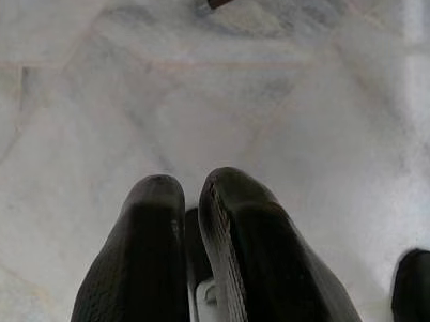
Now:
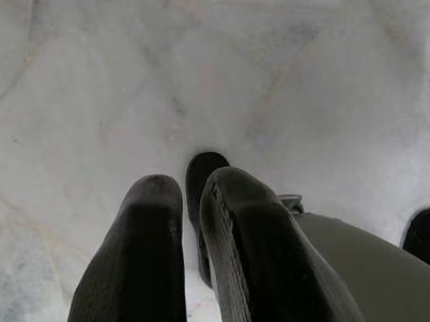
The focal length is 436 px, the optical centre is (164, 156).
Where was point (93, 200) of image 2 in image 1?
[88, 261]
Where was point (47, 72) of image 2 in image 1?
[38, 139]
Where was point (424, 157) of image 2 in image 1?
[405, 199]
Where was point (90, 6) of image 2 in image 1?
[76, 76]
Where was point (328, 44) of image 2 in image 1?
[304, 97]
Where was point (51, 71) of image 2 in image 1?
[42, 138]
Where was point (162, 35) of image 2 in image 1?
[145, 99]
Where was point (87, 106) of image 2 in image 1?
[78, 170]
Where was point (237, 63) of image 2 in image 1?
[219, 121]
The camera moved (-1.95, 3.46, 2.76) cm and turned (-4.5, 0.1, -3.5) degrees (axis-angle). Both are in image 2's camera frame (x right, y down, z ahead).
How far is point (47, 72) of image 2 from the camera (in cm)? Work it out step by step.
In image 1: (38, 139)
Lens distortion: small
Corrected for the turn = (38, 139) rotated by (4.5, -0.1, 3.5) degrees = (39, 97)
Disparity in y = 97 - 72 = 25 px
Pixels from centre = 97 - 156 = -59 px
Depth = (focal length * move down - pixels from centre * move ahead) / disparity = (436 * 3.46 - (-59) * 2.76) / 25 = (1508.56 - (-162.84)) / 25 = 1671.4 / 25 = 66.9 cm
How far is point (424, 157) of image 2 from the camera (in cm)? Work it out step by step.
In image 1: (405, 199)
Lens distortion: small
Corrected for the turn = (405, 199) rotated by (4.5, -0.1, 3.5) degrees = (401, 179)
Disparity in x = 401 - 424 = -23 px
Pixels from centre = 401 - 164 = 237 px
Depth = (focal length * move right - pixels from centre * move ahead) / disparity = (436 * (-1.95) - 237 * 2.76) / (-23) = (-850.2 - 654.12) / (-23) = -1504.32 / (-23) = 65.4 cm
